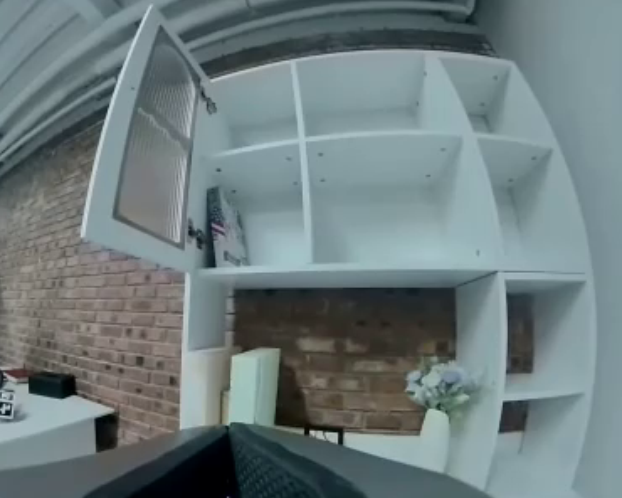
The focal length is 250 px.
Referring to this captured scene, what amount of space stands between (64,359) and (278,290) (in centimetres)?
116.4

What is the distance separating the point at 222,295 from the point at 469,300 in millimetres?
687

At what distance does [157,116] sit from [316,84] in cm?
53.5

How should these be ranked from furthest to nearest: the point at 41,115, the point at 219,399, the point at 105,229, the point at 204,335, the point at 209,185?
the point at 41,115, the point at 209,185, the point at 204,335, the point at 219,399, the point at 105,229

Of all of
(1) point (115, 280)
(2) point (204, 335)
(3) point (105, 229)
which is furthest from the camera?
(1) point (115, 280)

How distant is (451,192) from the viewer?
0.712 m

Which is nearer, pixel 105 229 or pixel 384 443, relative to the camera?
pixel 105 229

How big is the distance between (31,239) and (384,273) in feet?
6.546

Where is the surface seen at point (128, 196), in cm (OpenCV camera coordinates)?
(-30.5, -10.6, 36.8)

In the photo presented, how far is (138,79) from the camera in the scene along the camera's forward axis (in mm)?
404

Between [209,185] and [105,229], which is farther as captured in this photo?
[209,185]

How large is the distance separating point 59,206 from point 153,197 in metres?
1.335

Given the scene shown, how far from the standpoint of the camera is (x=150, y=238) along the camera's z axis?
41.7 cm

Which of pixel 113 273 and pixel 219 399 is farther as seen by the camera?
pixel 113 273

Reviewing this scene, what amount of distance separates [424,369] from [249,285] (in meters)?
0.535

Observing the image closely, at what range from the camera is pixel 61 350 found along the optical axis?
80.6cm

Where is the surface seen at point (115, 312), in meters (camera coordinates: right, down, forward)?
(-0.830, 0.250, 0.850)

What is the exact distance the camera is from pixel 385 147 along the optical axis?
661mm

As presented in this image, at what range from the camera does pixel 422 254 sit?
2.559 feet

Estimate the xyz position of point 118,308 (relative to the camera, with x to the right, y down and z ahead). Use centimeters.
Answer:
(-81.1, 23.4, 85.4)

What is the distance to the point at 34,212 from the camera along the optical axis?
1091mm

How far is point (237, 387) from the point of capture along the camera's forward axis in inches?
17.90

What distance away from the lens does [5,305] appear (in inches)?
36.06
